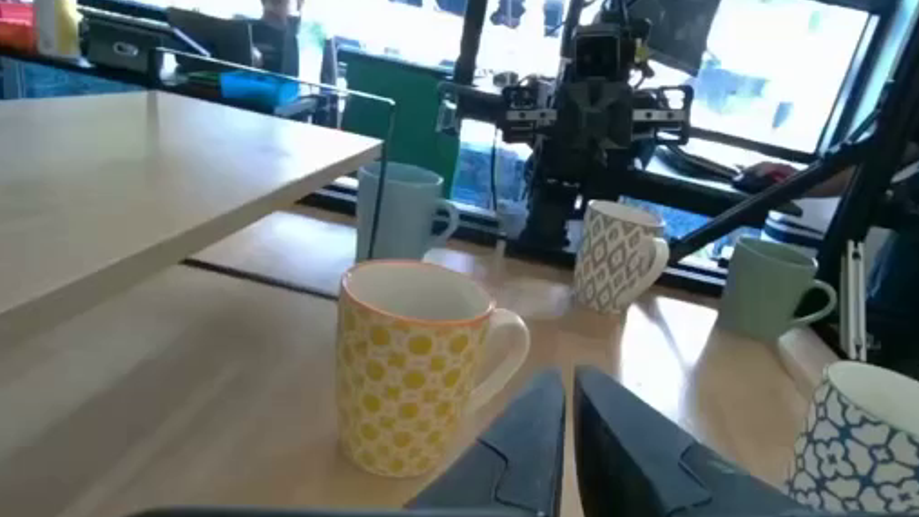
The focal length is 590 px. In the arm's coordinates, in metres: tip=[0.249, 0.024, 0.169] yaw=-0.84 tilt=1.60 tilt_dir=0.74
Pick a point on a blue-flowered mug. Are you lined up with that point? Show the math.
Blue-flowered mug: pixel (896, 452)
Where the gripper would land if it went straight down: below the picture
Offset right in the picture ≈ 0.213 m
Offset up in the picture ≈ 0.162 m
Picture right, in the arm's axes = (cos(yaw), sin(yaw)) = (cos(-0.84), sin(-0.84)) = (0.667, -0.745)
Picture up, in the arm's axes = (-sin(yaw), cos(yaw)) = (0.745, 0.667)
Move = offset right × picture right + offset up × picture up = 0.213 × (0.667, -0.745) + 0.162 × (0.745, 0.667) = (0.263, -0.051) m
Target = tip + move = (0.249, 0.024) + (0.263, -0.051) = (0.512, -0.027) m
Distance to move = √(0.263² + (-0.051)²) = 0.268 m
Lined up (within 0.02 m)? 0.268 ≥ 0.02, so no
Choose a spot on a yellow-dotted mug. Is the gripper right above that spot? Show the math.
Yellow-dotted mug: pixel (388, 399)
Where the gripper would land if it went straight down: below the picture
Offset right in the picture ≈ -0.051 m
Offset up in the picture ≈ 0.177 m
Picture right, in the arm's axes = (cos(yaw), sin(yaw)) = (cos(-0.84), sin(-0.84)) = (0.667, -0.745)
Picture up, in the arm's axes = (-sin(yaw), cos(yaw)) = (0.745, 0.667)
Move = offset right × picture right + offset up × picture up = -0.051 × (0.667, -0.745) + 0.177 × (0.745, 0.667) = (0.098, 0.156) m
Target = tip + move = (0.249, 0.024) + (0.098, 0.156) = (0.347, 0.180) m
Distance to move = √(0.098² + 0.156²) = 0.184 m
Lined up (within 0.02 m)? 0.184 ≥ 0.02, so no
